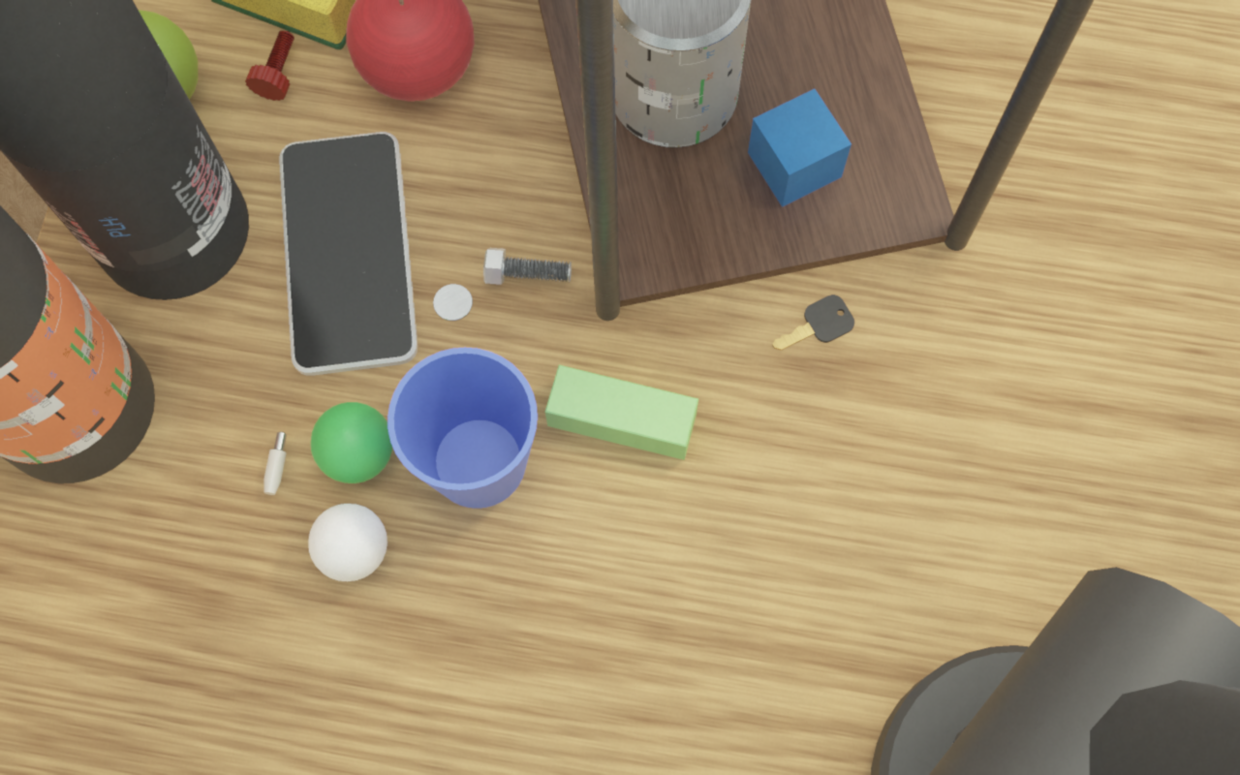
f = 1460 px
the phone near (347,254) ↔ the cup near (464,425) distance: 4.8 in
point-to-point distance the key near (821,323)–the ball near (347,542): 11.1 in
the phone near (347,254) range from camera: 32.0 in
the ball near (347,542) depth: 28.7 in
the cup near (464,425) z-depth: 30.9 in
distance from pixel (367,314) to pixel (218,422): 3.9 in
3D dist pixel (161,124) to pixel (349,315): 6.3 in
